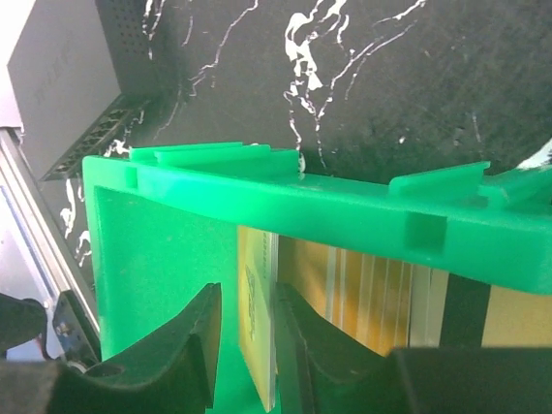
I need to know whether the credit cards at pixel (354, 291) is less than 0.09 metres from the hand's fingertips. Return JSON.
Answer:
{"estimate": true}
